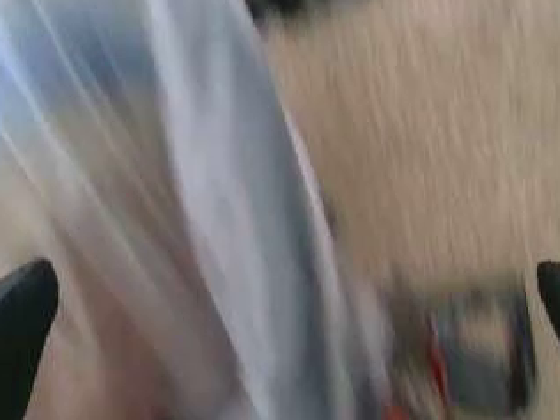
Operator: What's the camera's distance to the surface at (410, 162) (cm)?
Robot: 36.8
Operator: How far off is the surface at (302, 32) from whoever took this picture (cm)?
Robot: 42.1
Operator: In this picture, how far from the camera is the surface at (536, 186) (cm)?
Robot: 33.6
